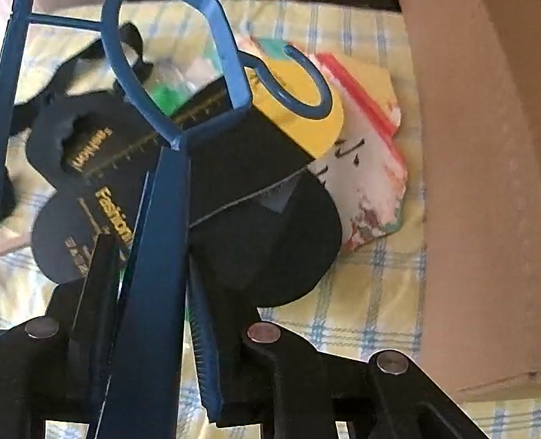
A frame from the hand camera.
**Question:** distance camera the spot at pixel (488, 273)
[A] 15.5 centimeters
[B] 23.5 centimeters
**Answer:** A

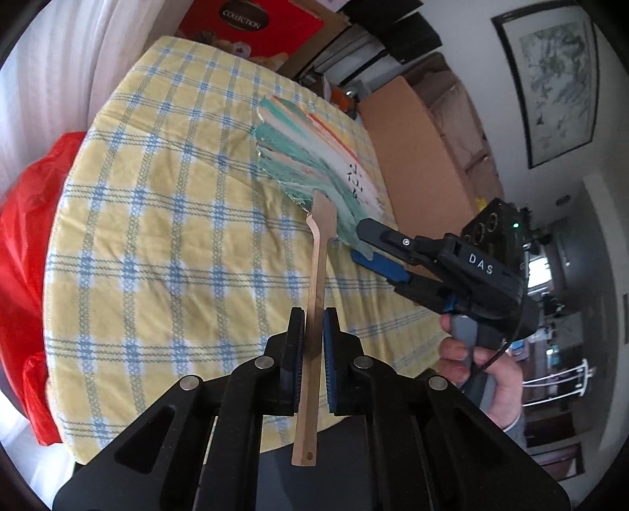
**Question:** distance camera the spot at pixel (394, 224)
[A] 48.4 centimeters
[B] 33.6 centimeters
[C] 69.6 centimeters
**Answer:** B

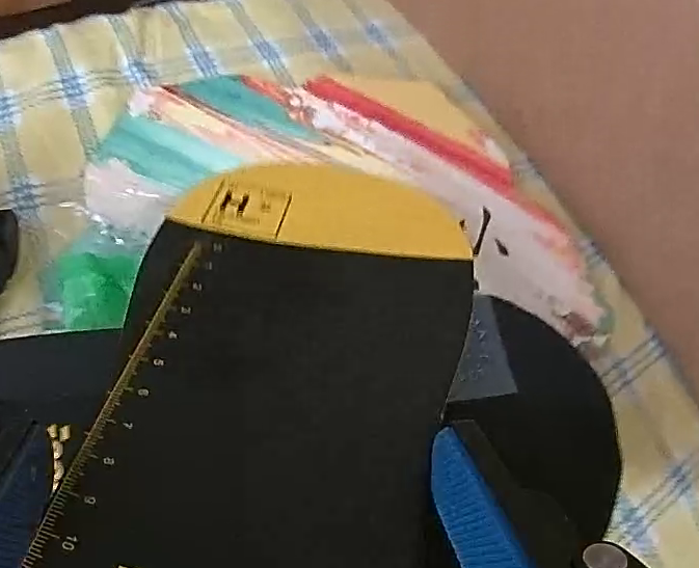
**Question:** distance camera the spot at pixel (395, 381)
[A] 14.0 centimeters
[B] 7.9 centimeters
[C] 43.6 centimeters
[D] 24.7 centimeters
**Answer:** A

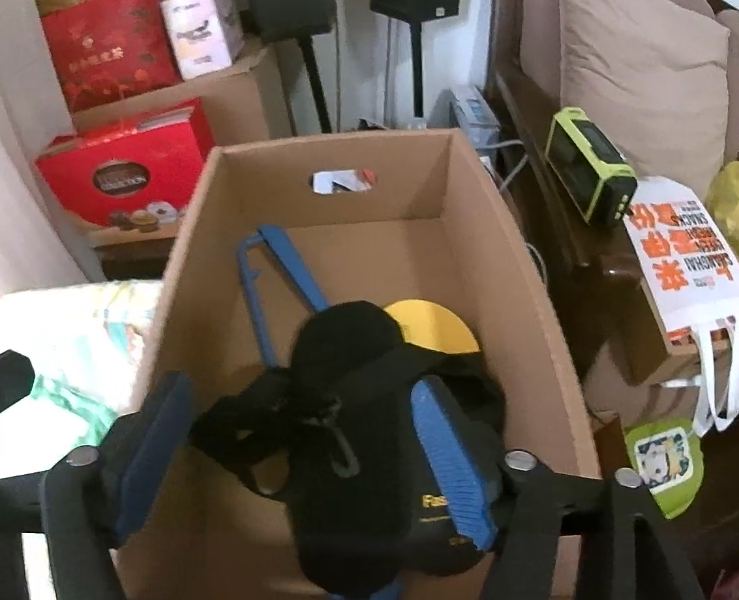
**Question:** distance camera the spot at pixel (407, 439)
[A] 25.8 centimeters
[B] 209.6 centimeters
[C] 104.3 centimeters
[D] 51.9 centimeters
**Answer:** A

